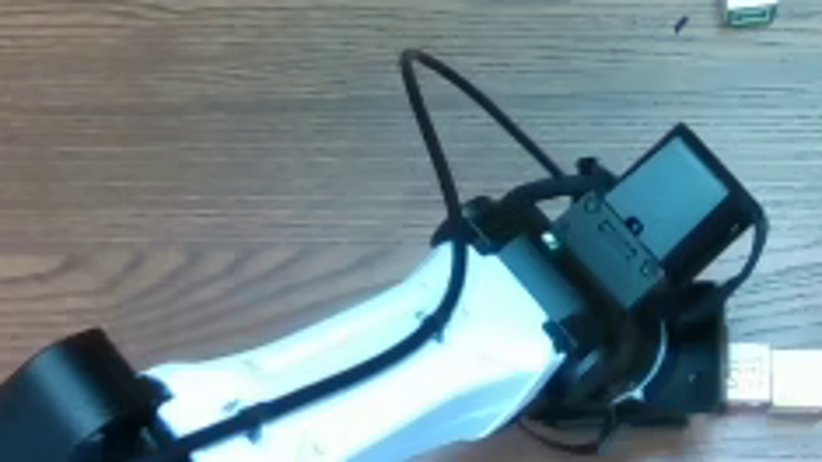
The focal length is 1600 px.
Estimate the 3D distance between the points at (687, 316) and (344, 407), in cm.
30.9
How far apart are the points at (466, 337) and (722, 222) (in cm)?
17.0
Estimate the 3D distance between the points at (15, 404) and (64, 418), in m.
0.015
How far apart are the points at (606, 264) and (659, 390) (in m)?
0.123
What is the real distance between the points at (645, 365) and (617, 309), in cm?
12.5
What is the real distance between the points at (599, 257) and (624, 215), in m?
0.021
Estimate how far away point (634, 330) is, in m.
0.725
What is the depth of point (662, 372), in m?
0.767
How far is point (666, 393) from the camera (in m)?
0.772
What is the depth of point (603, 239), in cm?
68.1
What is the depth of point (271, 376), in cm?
49.7
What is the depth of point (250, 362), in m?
0.497
